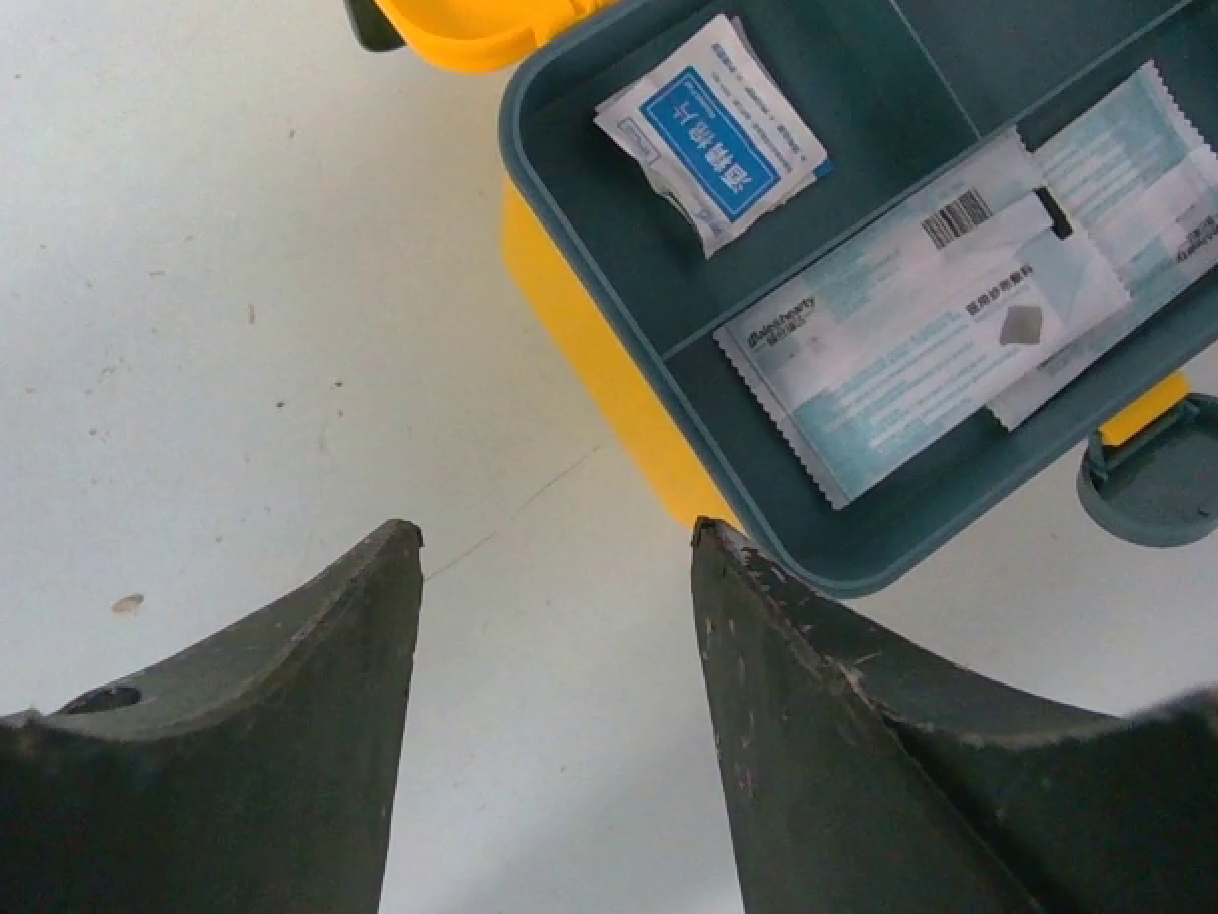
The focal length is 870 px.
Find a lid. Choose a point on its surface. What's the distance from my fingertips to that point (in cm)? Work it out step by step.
Where the fingertips would meet: at (555, 535), depth ≈ 14.9 cm
Lid: at (1160, 488), depth ≈ 22.5 cm
Ahead = object depth - fingertip depth = 22.5 - 14.9 = 7.6 cm
Right of the fingertips ≈ 15.9 cm
Down from the fingertips ≈ -0.4 cm
Distance = sqrt(ahead^2 + right^2 + down^2) = sqrt(7.6^2 + 15.9^2 + (-0.4)^2) = 17.6 cm
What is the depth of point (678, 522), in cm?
33.8
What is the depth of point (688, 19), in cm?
23.3
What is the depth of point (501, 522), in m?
0.330
